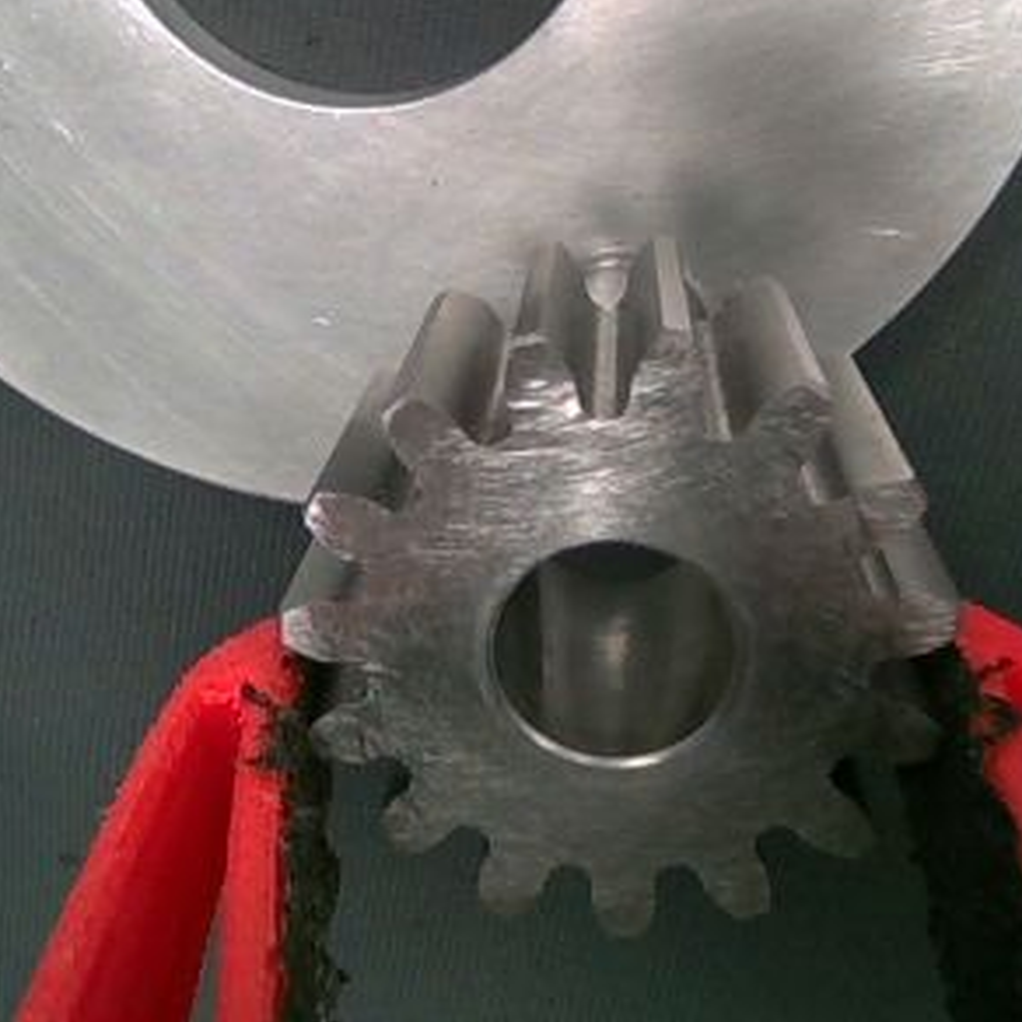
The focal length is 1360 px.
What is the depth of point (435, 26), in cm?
12.9
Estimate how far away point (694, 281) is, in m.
0.127
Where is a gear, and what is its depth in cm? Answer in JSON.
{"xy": [638, 621], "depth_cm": 9.1}
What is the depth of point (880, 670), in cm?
8.1
